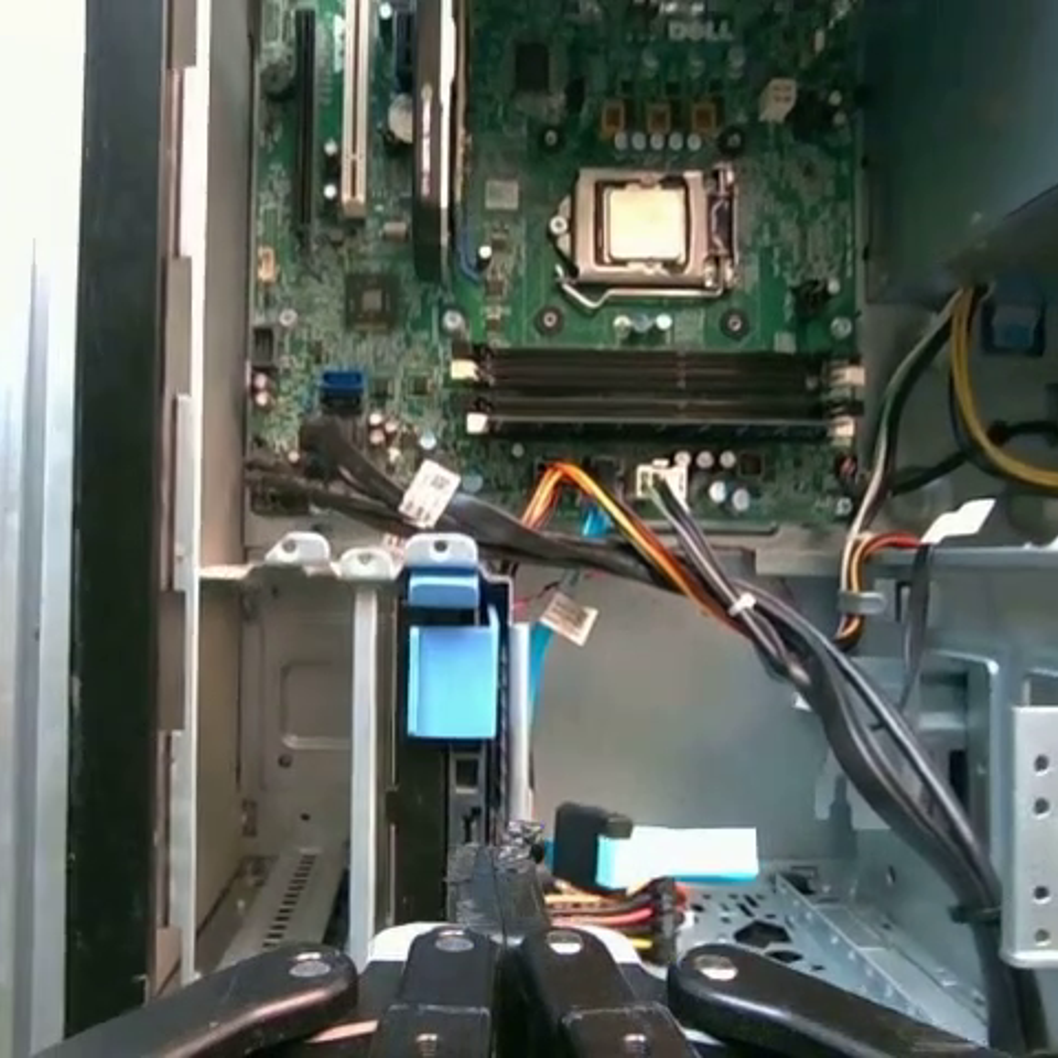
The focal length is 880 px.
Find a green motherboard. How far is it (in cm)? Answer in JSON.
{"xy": [567, 87], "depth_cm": 34.9}
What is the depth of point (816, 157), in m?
0.352
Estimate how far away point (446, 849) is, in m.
0.211
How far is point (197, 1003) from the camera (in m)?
0.095
